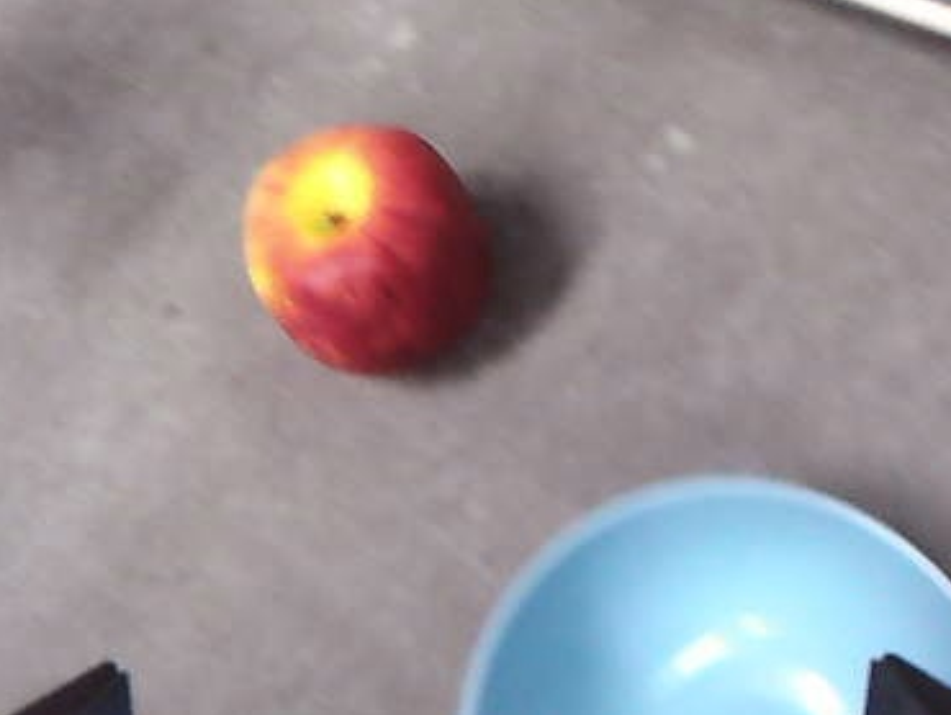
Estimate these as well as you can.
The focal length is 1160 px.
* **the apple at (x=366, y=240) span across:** 6.9 cm.
